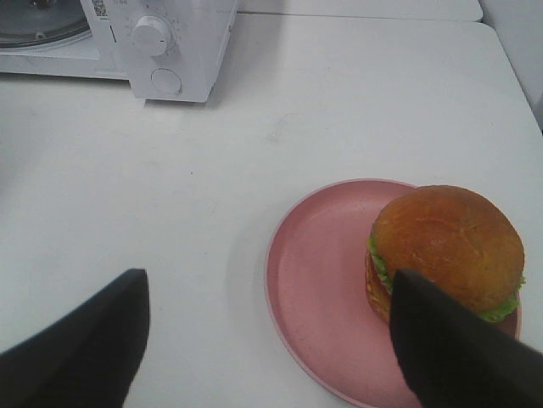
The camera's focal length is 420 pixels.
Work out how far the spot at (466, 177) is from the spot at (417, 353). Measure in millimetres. 398 millimeters.
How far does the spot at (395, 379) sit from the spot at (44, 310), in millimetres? 294 millimeters.
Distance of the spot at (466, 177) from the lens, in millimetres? 460 millimeters.
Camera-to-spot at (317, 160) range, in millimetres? 478 millimeters.
